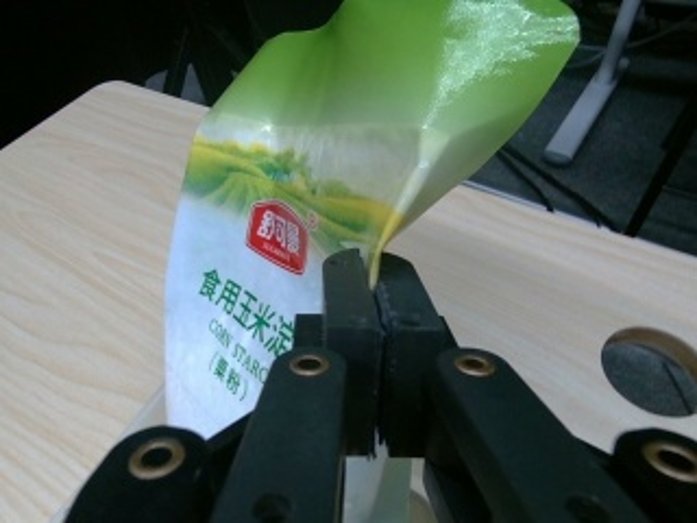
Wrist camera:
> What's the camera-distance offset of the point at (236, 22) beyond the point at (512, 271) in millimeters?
1022
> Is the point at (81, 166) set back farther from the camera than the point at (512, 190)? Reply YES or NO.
NO
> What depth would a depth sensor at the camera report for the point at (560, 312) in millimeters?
275
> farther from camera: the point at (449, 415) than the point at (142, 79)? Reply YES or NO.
NO
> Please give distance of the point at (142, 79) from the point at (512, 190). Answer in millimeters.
1062
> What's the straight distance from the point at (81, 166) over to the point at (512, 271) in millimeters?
364
